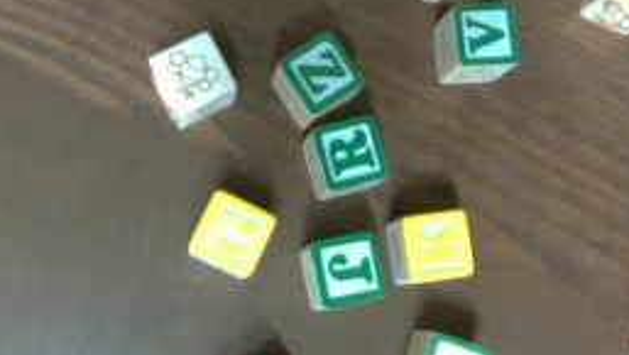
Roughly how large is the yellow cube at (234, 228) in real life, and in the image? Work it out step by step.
Physical size ≈ 3.1 cm
Endpoints: (215, 268), (247, 205)
Size in pixels = √((247 − 215)² + (268 − 205)²) = 71 px
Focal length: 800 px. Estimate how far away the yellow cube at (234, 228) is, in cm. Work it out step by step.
Distance from the camera = focal length × physical size ÷ size in pixels = 800 × 3.1 ÷ 71 = 34.9 cm
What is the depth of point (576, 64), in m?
0.409
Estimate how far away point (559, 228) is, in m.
0.399
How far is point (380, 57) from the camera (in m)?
0.397
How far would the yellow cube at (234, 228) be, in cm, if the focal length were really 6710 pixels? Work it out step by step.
Distance from the camera = focal length × physical size ÷ size in pixels = 6710 × 3.1 ÷ 71 = 293.0 cm
